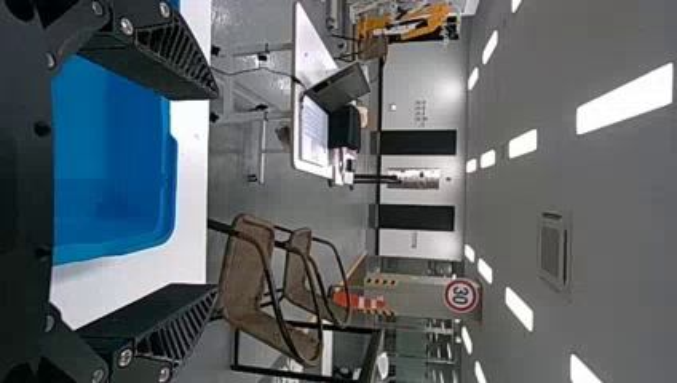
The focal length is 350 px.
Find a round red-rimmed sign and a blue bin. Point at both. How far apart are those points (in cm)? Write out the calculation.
Round red-rimmed sign: at (462, 291), depth: about 468.2 cm
Blue bin: at (115, 142), depth: about 39.2 cm
Gap across the image: about 234.5 cm
Depth gap = 468.2 - 39.2 = 429.0 cm
Straight-line distance = sqrt(gap across the image^2 + depth gap^2) = sqrt(234.5^2 + 429.0^2) = 488.9 cm
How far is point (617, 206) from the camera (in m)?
2.809
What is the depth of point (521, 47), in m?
5.233
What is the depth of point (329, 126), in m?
1.598
